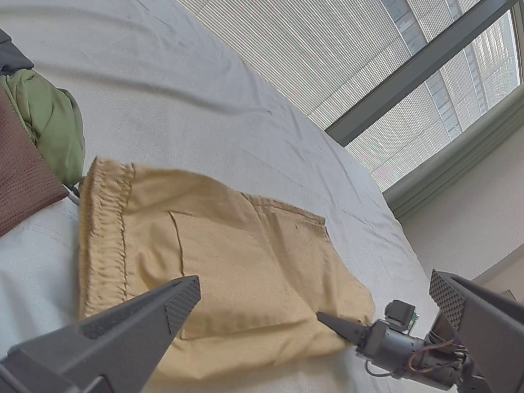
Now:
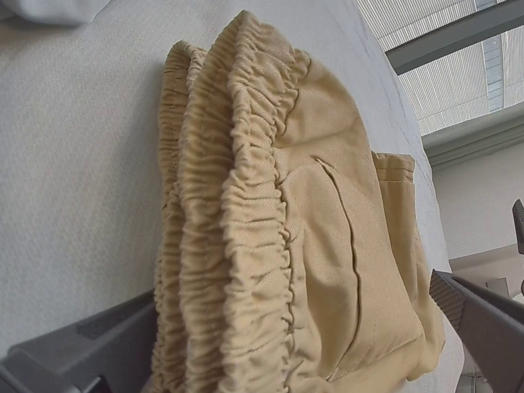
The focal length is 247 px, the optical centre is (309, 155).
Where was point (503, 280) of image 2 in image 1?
[510, 291]
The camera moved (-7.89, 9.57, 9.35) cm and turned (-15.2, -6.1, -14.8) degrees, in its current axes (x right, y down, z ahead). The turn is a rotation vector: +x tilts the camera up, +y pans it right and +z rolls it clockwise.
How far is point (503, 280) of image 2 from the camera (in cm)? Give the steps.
In image 1: (510, 291)
Lens distortion: too large to triangulate
Depth by eye: about 171.2 cm
